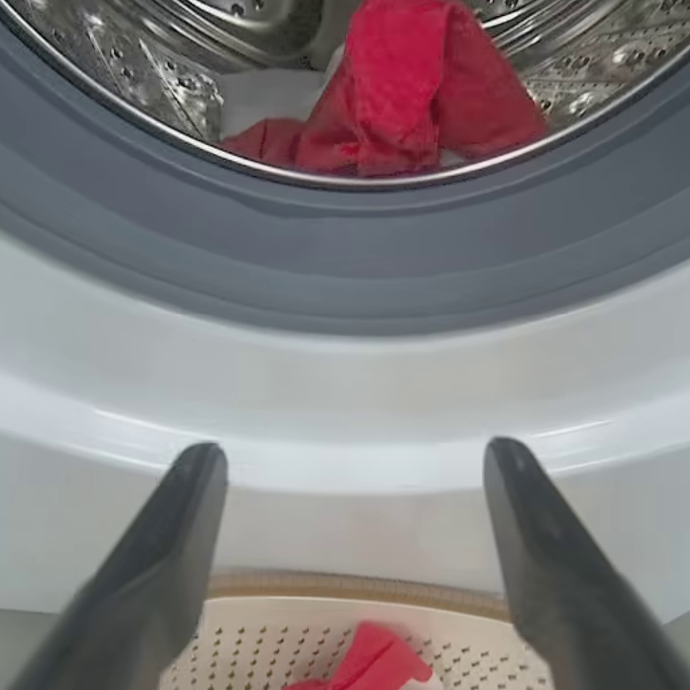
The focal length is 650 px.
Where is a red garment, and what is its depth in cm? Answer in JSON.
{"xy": [422, 97], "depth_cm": 24.6}
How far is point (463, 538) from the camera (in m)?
0.335
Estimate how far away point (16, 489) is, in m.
0.297
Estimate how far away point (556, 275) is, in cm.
22.2
